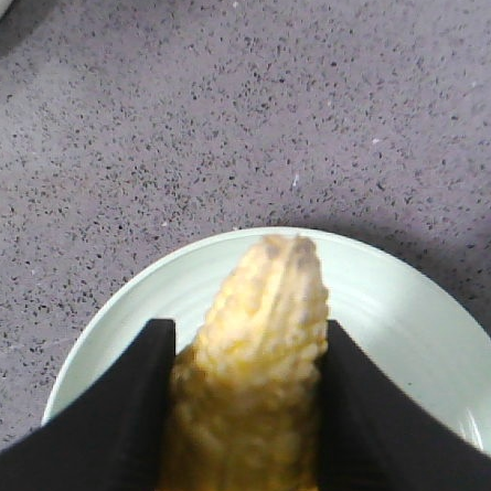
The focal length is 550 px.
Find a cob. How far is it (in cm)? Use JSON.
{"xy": [241, 434], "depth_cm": 8.8}
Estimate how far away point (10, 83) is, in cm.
31.5
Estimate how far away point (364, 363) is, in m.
0.093
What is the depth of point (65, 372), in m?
0.236
